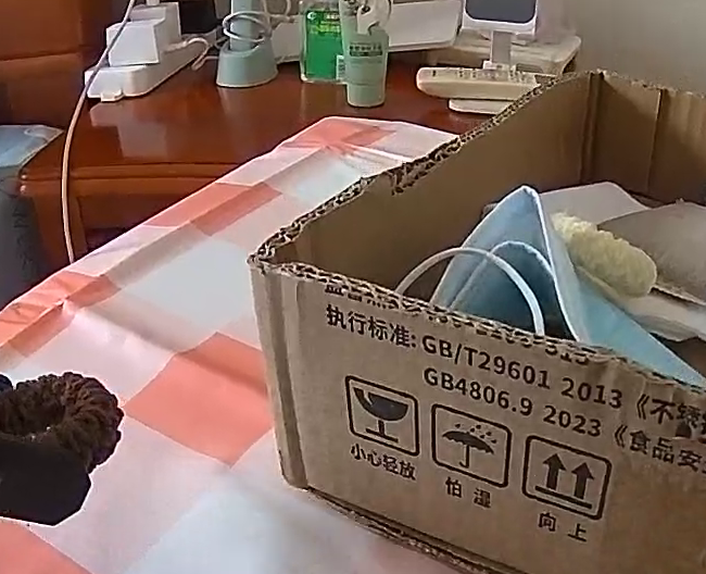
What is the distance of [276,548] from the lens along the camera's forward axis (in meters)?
0.222

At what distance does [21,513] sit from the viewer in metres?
0.168

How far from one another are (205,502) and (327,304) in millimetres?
87

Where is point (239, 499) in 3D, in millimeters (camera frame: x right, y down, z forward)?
(-35, 63, 239)

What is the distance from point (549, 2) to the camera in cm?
90.7

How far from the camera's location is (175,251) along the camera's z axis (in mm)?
370

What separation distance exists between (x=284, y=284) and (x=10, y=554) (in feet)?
0.402

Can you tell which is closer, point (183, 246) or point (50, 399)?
point (50, 399)

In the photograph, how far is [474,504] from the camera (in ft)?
0.644

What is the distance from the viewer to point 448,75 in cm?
70.5

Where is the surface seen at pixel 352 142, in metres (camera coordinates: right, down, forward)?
(-0.001, -0.086, 0.480)

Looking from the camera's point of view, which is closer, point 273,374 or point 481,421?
point 481,421

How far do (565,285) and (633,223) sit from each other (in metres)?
0.106

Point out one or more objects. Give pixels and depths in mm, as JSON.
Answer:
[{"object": "scrunchie", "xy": [55, 415], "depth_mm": 194}]

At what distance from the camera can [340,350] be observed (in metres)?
0.196

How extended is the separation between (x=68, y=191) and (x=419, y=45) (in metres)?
0.376

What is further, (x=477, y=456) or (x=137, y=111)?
(x=137, y=111)

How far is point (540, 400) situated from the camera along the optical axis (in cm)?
17.0
